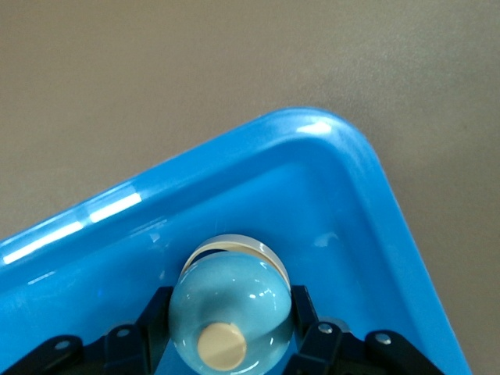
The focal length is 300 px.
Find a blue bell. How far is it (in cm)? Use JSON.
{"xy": [231, 310], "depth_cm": 11.8}
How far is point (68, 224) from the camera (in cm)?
13.3
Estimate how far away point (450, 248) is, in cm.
16.1
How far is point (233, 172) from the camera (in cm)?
14.0
